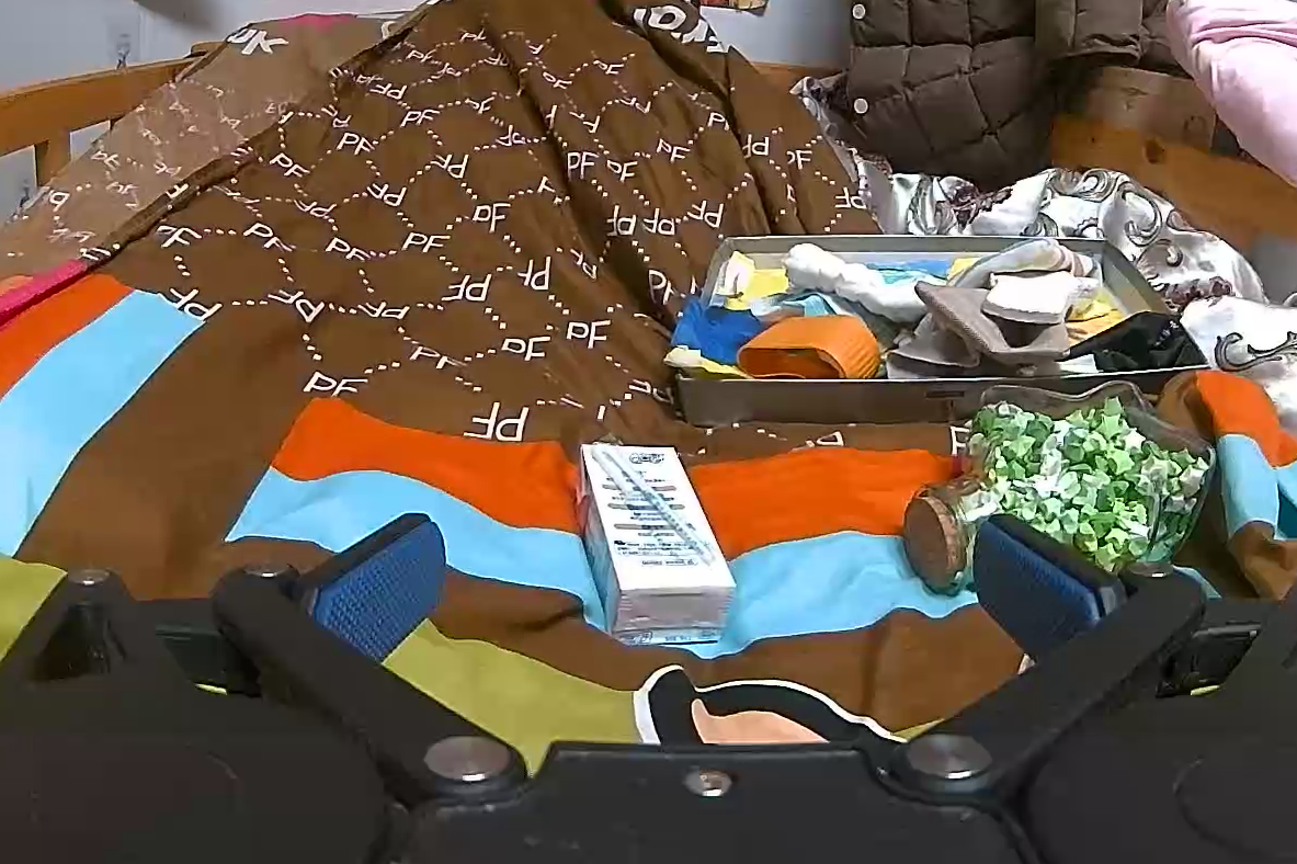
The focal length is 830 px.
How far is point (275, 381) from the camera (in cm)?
40.7
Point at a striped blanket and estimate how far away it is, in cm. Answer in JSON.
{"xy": [97, 400], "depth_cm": 29.2}
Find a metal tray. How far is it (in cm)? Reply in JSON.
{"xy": [903, 400], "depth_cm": 50.6}
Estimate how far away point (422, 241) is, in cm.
63.0
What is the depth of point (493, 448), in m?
0.442
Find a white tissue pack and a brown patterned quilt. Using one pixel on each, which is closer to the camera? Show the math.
White tissue pack: at (655, 537), depth: about 37.0 cm
Brown patterned quilt: at (479, 204), depth: about 67.7 cm
Compare the depths: 37.0 < 67.7
Closer: white tissue pack
